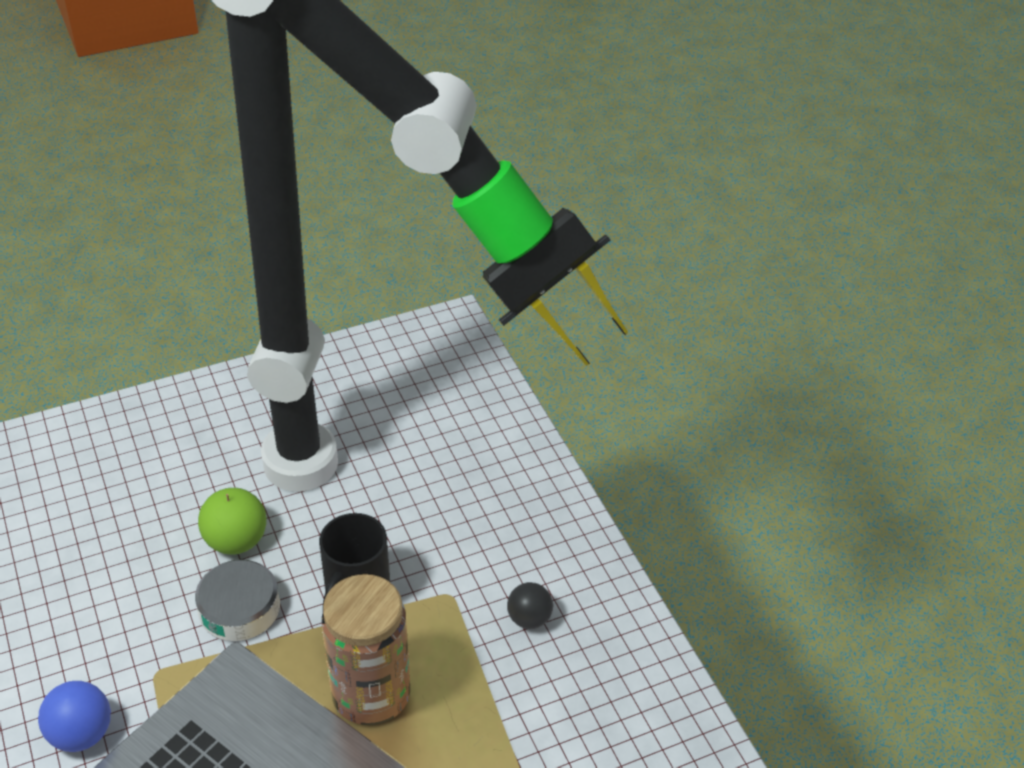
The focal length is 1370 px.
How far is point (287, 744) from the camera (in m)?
1.317
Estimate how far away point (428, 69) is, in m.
3.635
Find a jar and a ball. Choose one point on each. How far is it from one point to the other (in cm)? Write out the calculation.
Jar: at (366, 649), depth: about 125.3 cm
Ball: at (530, 605), depth: about 140.1 cm
Gap in the image plane: about 15.3 cm
Depth gap = 140.1 - 125.3 = 14.8 cm
Distance = sqrt(gap in the image plane^2 + depth gap^2) = sqrt(15.3^2 + 14.8^2) = 21.3 cm
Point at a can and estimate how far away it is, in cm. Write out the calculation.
Location: (237, 600)
Opposite edges: (195, 600), (279, 600)
Span in pixels = 279 - 195 = 84 px
Actual span: about 8.6 cm
Depth = focal length * actual span / span in pixels = 1370 * 8.6 / 84 = 140.3 cm
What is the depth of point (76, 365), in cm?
282.0
